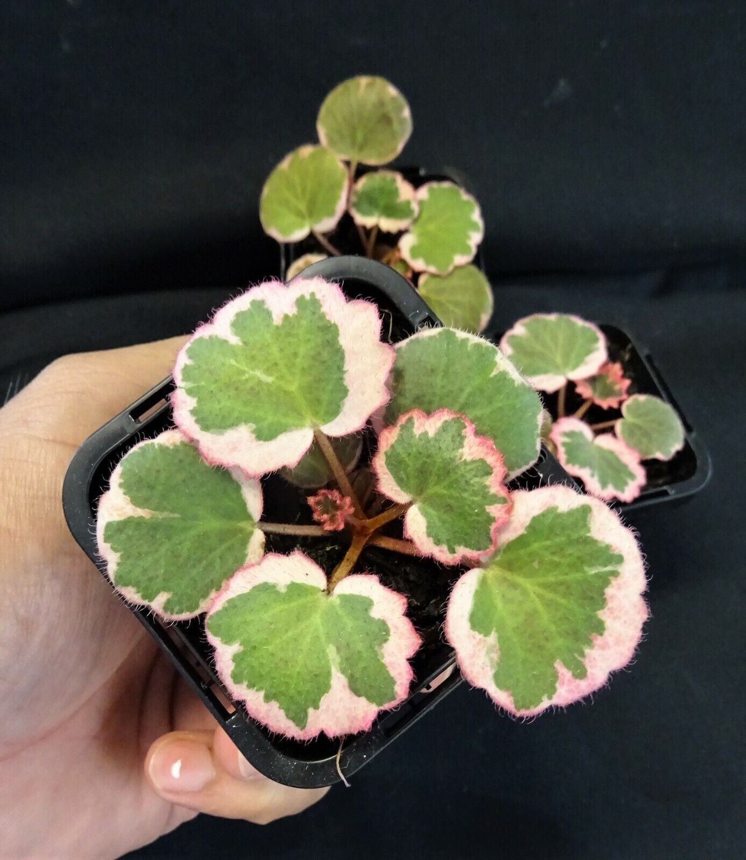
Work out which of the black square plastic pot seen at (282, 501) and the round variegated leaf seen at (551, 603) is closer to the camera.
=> The round variegated leaf
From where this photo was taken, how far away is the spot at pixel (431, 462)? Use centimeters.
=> Roughly 17.4 cm
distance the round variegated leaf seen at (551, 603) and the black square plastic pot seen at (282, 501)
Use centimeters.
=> Roughly 5.9 cm
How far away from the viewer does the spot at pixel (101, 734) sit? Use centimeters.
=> Roughly 26.6 cm
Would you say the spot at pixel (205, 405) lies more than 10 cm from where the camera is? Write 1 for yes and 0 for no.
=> 1
